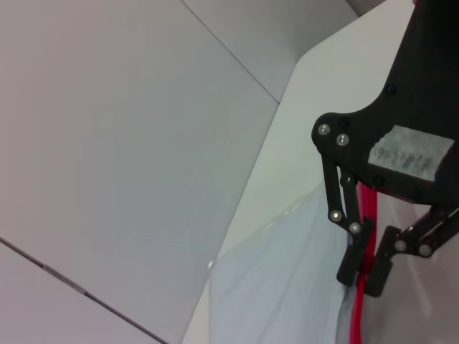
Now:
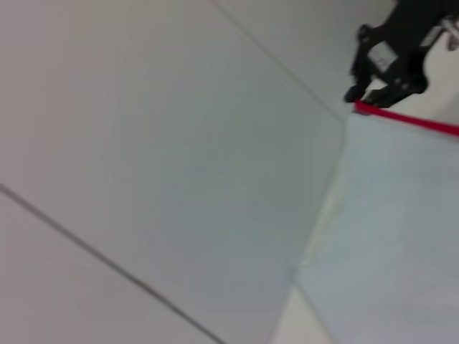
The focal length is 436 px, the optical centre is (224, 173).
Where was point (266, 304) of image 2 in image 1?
[191, 281]
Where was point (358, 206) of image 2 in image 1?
[285, 180]
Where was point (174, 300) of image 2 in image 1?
[92, 281]
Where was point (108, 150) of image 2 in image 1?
[13, 116]
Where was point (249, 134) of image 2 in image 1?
[177, 104]
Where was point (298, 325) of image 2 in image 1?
[223, 300]
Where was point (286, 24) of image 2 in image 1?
out of view
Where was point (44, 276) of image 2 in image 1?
out of view
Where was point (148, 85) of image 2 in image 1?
[62, 45]
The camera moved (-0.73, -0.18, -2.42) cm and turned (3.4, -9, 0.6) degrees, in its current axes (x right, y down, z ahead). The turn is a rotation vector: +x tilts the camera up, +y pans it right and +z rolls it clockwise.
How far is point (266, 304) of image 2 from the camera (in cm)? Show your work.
Match in image 1: (191, 281)
Lens distortion: small
With the camera's turn undone = (191, 281) rotated by (-3.4, 9, -0.6) degrees = (261, 309)
Parallax in x = 261 - 266 = -5 px, too small to triangulate
Estimated depth ≈ 53.8 cm
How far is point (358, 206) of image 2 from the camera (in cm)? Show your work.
Match in image 1: (285, 180)
Lens distortion: small
With the camera's turn undone = (285, 180) rotated by (-3.4, 9, -0.6) degrees = (358, 206)
Parallax in x = 358 - 358 = 0 px, too small to triangulate
Estimated depth ≈ 55.5 cm
